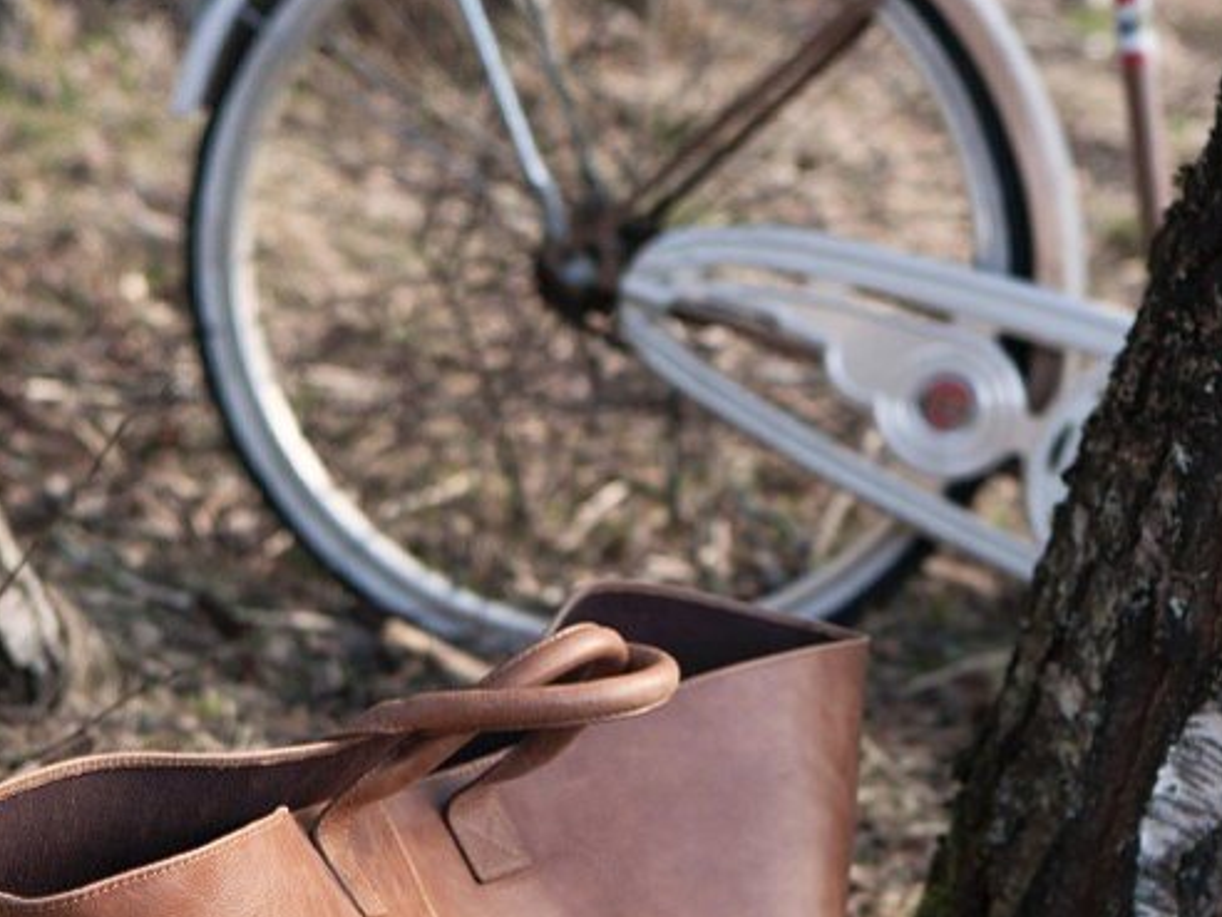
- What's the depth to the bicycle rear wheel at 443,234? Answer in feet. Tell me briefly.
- Somewhere near 9.7 feet.
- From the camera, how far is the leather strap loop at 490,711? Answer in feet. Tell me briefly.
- About 5.3 feet from the camera.
